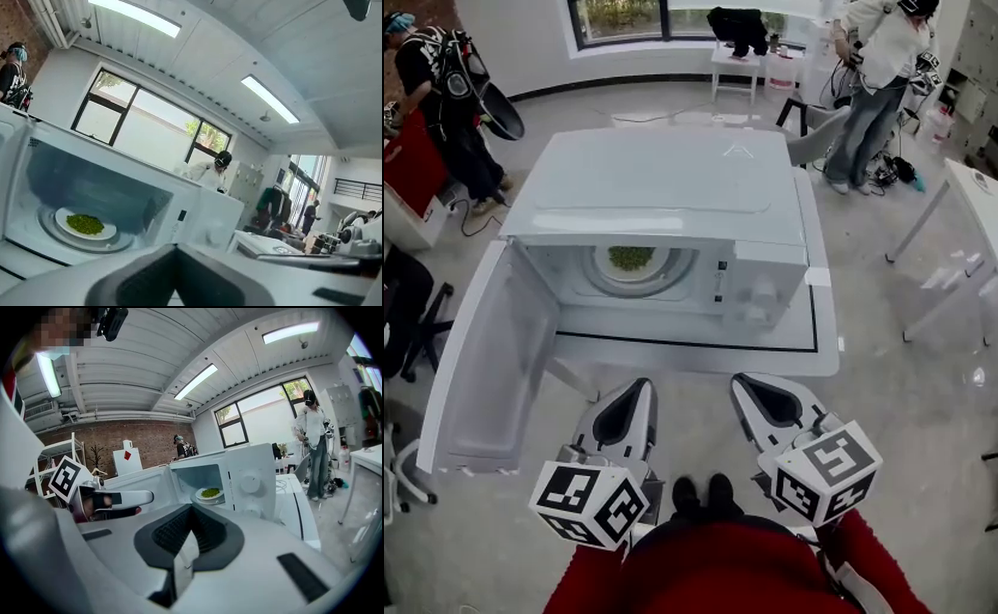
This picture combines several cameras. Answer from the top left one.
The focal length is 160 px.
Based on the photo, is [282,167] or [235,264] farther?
[282,167]

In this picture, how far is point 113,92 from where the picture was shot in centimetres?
268.8

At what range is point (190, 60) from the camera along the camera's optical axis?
91.45 inches

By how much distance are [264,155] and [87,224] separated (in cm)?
423.8

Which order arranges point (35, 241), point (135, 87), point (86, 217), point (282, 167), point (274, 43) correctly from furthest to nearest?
point (282, 167) → point (135, 87) → point (274, 43) → point (86, 217) → point (35, 241)

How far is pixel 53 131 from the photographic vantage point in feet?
0.662

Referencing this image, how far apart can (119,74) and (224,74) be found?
1.936 m

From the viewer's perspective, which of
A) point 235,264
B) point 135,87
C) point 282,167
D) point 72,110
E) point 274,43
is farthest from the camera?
point 282,167

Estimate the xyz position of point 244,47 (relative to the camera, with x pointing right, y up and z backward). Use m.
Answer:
(0.604, 1.169, -1.554)

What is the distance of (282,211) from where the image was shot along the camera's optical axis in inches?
146.38

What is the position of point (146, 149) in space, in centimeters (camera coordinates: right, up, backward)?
(-85.5, 6.8, -297.0)

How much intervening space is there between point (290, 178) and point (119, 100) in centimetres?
456.0

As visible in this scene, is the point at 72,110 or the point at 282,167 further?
the point at 282,167

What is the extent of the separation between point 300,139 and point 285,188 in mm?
1446

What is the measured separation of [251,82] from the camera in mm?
1830

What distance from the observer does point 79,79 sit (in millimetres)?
2284

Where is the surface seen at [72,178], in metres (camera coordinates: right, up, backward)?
(-0.371, -0.077, -0.406)

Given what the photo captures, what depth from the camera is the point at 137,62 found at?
2.636 metres

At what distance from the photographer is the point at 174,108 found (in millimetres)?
3176

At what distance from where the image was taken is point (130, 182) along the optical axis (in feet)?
1.600

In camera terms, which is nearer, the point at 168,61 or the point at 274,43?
the point at 274,43

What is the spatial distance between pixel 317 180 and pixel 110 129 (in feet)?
17.790

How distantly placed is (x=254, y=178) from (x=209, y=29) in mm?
2980
